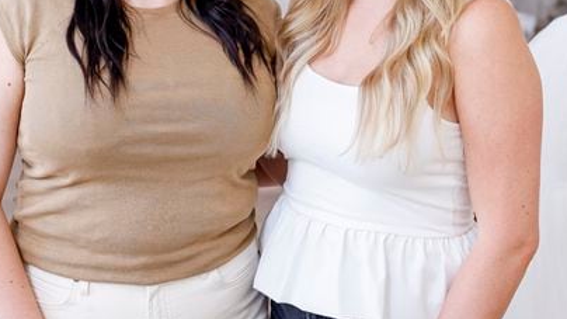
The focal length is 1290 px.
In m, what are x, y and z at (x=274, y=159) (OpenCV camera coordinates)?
(-0.01, 0.00, 1.94)

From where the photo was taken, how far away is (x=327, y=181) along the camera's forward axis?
1.74 meters

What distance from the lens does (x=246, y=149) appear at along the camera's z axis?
69.0 inches

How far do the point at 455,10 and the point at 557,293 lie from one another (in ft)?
3.82

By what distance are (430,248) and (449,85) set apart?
0.73ft

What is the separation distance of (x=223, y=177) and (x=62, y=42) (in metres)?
0.29

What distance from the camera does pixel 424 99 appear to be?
165 cm

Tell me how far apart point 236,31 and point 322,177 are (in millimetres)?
235

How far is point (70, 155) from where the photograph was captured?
168 centimetres

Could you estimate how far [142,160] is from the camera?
5.58 feet

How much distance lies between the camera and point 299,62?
5.83ft

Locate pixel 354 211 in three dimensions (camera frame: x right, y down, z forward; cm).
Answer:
(9, 7, 172)

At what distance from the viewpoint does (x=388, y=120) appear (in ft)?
5.38

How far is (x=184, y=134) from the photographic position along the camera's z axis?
171cm

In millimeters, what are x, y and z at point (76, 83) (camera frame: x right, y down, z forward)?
(-271, -99, 1670)

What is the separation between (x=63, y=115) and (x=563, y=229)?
4.38ft

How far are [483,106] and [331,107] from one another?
21cm

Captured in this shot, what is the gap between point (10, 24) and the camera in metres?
1.68
